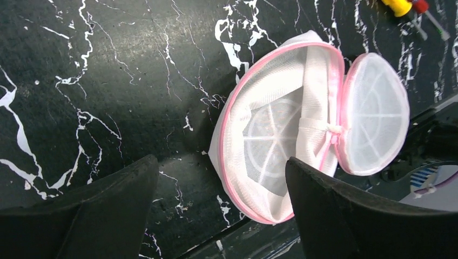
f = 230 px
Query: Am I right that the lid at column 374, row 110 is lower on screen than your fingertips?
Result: No.
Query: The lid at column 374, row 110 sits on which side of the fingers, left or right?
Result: The answer is right.
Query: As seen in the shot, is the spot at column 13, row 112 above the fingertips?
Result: Yes.
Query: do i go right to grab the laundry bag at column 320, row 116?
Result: yes
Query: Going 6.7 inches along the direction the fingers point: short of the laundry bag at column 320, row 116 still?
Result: no
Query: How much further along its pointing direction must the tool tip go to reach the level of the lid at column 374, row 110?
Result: It's 15.1 centimetres.
